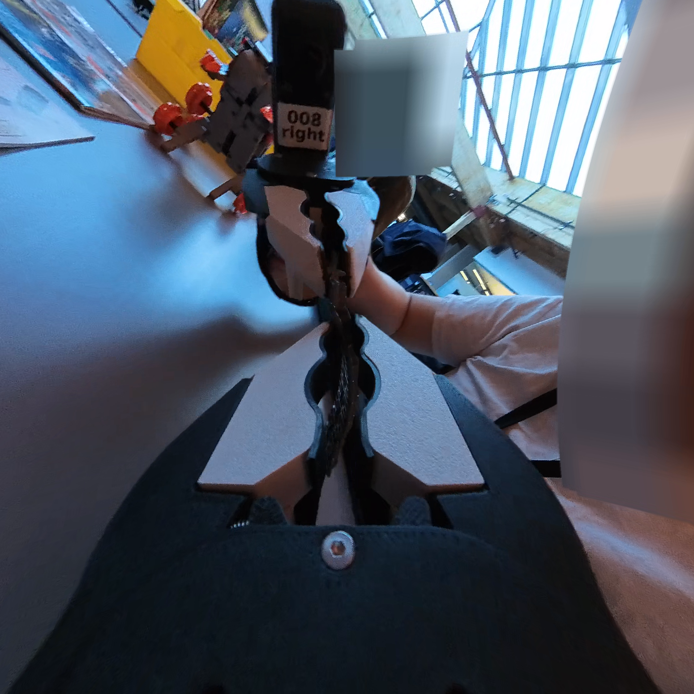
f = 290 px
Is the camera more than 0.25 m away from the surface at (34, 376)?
no

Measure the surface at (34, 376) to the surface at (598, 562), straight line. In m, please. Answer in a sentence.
The actual distance between the surface at (34, 376) and the surface at (598, 562) is close to 0.386 m.

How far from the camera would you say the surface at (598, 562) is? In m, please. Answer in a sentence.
The surface at (598, 562) lies at roughly 0.238 m from the camera.

